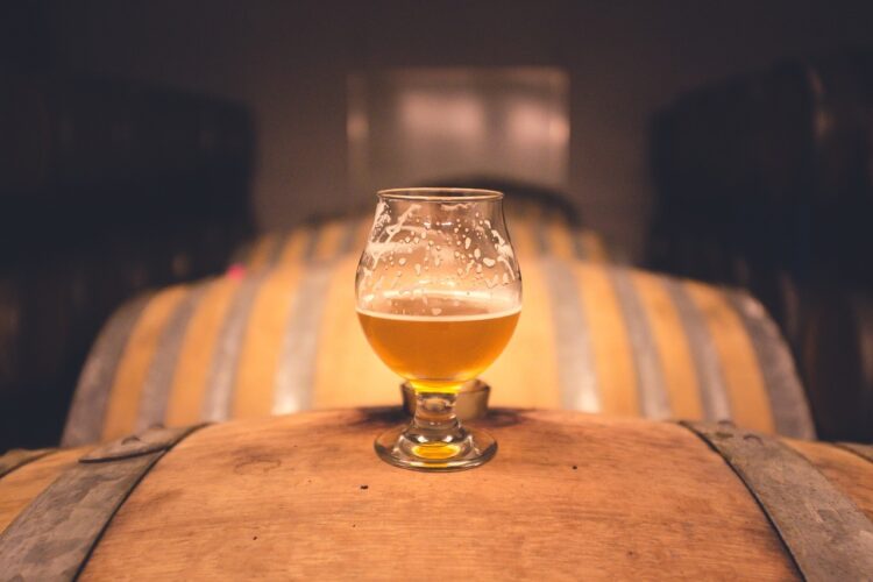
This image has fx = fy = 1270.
> How far is the blurred barrel in background near column 332, row 362 away from the spot at column 801, row 192?
approx. 74 centimetres
> In this picture, how far from the camera is the blurred barrel in background near column 332, row 362?
approx. 148 centimetres
> Estimate the true distance between the spot at column 104, row 260 and the spot at column 872, row 85.
approx. 120 centimetres
